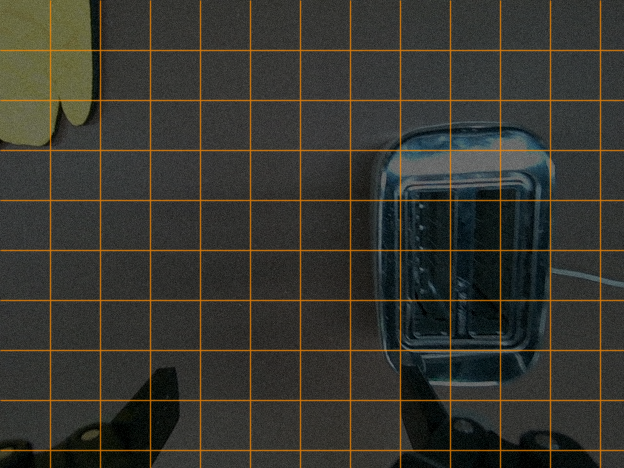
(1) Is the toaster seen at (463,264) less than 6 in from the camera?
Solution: Nope.
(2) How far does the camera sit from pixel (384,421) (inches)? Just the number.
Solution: 23.0
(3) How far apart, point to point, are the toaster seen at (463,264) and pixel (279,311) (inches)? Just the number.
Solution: 11.9
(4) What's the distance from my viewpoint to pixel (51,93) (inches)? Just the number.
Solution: 20.6
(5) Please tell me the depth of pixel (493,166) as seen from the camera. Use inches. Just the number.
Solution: 12.7
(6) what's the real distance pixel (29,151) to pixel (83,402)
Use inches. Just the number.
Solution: 16.5
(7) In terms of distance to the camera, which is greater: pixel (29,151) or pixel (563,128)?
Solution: pixel (29,151)
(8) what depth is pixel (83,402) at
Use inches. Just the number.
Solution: 25.2
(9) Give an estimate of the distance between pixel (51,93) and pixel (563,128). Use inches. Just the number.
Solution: 27.1
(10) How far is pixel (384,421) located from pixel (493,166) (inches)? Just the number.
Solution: 17.3
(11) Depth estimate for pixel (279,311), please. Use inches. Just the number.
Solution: 22.2
